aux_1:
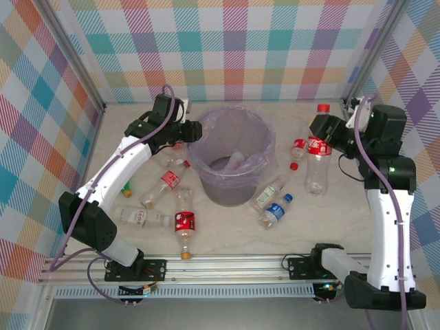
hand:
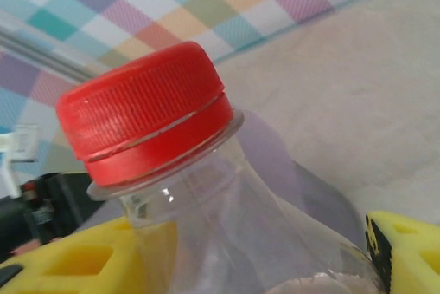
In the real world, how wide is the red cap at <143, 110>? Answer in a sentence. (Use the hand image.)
Measured across, the red cap at <143, 110> comes to 0.022m.

